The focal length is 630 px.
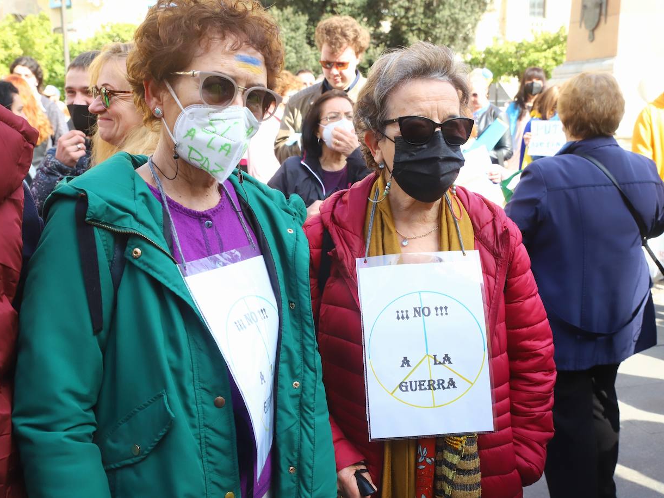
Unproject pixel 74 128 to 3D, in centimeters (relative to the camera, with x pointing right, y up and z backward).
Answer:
(-147, 69, -361)

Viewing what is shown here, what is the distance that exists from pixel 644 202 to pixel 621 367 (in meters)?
2.82

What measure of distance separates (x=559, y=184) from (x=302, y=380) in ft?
6.15

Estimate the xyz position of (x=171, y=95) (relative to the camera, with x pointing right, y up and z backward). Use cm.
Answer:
(-45, 43, -175)

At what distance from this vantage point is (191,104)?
1720 mm

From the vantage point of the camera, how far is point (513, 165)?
9.91 metres

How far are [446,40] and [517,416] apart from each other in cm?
3102

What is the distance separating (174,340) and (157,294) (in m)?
0.12

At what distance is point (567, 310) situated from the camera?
3009 millimetres

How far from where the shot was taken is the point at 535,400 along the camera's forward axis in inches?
87.2

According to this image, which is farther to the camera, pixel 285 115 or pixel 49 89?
pixel 49 89

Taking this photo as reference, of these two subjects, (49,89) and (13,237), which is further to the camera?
(49,89)

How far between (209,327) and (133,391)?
23cm

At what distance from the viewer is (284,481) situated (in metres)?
1.74

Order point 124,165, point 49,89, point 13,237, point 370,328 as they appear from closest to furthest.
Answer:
point 13,237 → point 124,165 → point 370,328 → point 49,89

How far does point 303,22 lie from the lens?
1072 inches

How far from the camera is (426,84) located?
2152 millimetres

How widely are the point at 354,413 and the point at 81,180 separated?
114cm

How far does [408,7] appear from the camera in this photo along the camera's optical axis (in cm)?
2999

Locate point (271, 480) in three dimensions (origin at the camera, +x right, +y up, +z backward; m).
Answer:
(-0.17, -0.66, -1.79)

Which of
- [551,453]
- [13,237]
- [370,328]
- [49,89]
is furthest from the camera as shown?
[49,89]

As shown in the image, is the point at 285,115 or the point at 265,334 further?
the point at 285,115

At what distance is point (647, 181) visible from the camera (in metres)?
3.16
